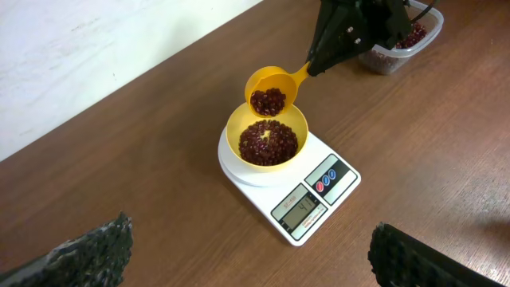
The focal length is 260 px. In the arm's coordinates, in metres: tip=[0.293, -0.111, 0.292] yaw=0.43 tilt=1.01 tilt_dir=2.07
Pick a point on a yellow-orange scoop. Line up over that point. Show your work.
Yellow-orange scoop: at (272, 76)
Where the gripper would land: (276, 283)
Gap right in the picture ≈ 0.007 m
Gap up in the picture ≈ 0.199 m
Picture right, in the arm's axes = (cos(yaw), sin(yaw)) = (cos(0.43), sin(0.43)) = (0.909, 0.417)
Picture up, in the arm's axes = (-sin(yaw), cos(yaw)) = (-0.417, 0.909)
Move = gap right × picture right + gap up × picture up = 0.007 × (0.909, 0.417) + 0.199 × (-0.417, 0.909) = (-0.077, 0.184) m
New position = tip + move = (0.293, -0.111) + (-0.077, 0.184) = (0.216, 0.073) m
Distance to move = √((-0.077)² + 0.184²) = 0.199 m
Lined up before moving (within 0.02 m)? 0.199 ≥ 0.02, so no
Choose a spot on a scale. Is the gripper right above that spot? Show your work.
Scale: at (298, 194)
Where the gripper would land: (276, 283)
Gap right in the picture ≈ 0.038 m
Gap up in the picture ≈ 0.118 m
Picture right, in the arm's axes = (cos(yaw), sin(yaw)) = (cos(0.43), sin(0.43)) = (0.909, 0.417)
Picture up, in the arm's axes = (-sin(yaw), cos(yaw)) = (-0.417, 0.909)
Move = gap right × picture right + gap up × picture up = 0.038 × (0.909, 0.417) + 0.118 × (-0.417, 0.909) = (-0.015, 0.123) m
New position = tip + move = (0.293, -0.111) + (-0.015, 0.123) = (0.278, 0.012) m
Distance to move = √((-0.015)² + 0.123²) = 0.124 m
Lined up (within 0.02 m)? 0.124 ≥ 0.02, so no
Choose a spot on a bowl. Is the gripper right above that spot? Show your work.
Bowl: at (243, 118)
Where the gripper would land: (276, 283)
Gap right in the picture ≈ -0.044 m
Gap up in the picture ≈ 0.229 m
Picture right, in the arm's axes = (cos(yaw), sin(yaw)) = (cos(0.43), sin(0.43)) = (0.909, 0.417)
Picture up, in the arm's axes = (-sin(yaw), cos(yaw)) = (-0.417, 0.909)
Move = gap right × picture right + gap up × picture up = -0.044 × (0.909, 0.417) + 0.229 × (-0.417, 0.909) = (-0.135, 0.190) m
New position = tip + move = (0.293, -0.111) + (-0.135, 0.190) = (0.158, 0.079) m
Distance to move = √((-0.135)² + 0.190²) = 0.233 m
Lined up (within 0.02 m)? 0.233 ≥ 0.02, so no
